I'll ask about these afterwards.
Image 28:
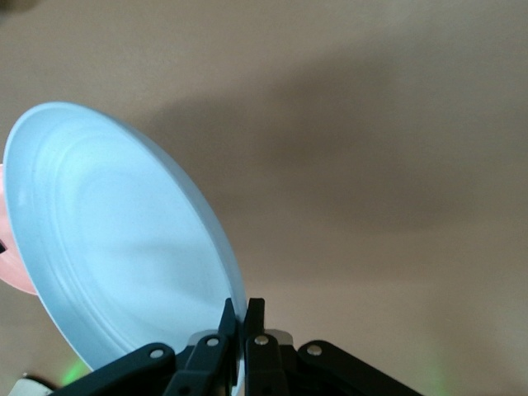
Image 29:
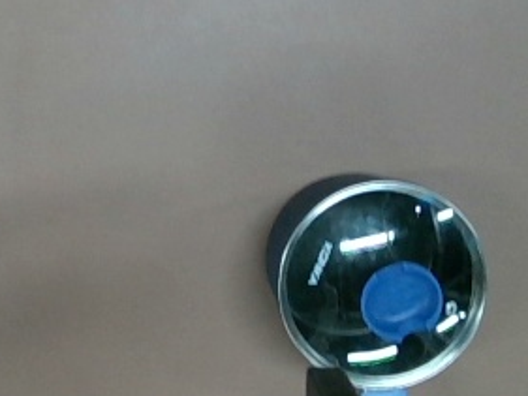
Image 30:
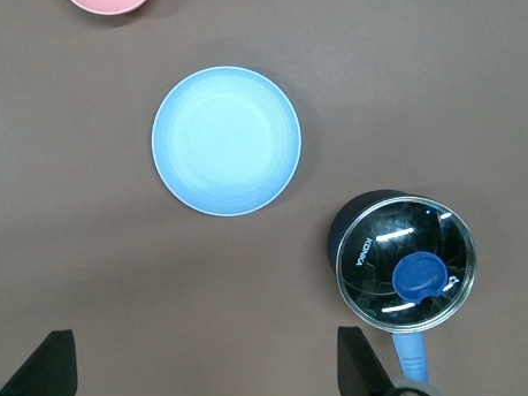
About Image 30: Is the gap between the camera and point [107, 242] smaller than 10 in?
no
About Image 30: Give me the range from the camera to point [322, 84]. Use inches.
Depth: 23.8 in.
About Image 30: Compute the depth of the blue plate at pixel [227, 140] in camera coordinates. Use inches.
That's 23.8 in.
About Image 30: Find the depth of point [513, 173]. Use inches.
The depth is 24.9 in.
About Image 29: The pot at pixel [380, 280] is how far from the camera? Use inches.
The pot at pixel [380, 280] sits about 23.3 in away.
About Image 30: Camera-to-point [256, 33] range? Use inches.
23.2 in, roughly.
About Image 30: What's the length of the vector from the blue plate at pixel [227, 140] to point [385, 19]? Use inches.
I'd say 10.5 in.
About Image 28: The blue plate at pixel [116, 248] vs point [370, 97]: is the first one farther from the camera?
no
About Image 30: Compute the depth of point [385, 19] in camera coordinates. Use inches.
Depth: 23.3 in.
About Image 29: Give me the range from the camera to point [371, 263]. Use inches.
Looks like 24.1 in.
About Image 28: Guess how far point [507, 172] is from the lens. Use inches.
It's roughly 12.4 in from the lens.
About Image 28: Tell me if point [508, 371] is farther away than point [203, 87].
yes
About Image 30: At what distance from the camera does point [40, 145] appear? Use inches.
Looks like 23.6 in.
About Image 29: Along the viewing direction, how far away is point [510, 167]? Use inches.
I'd say 28.4 in.
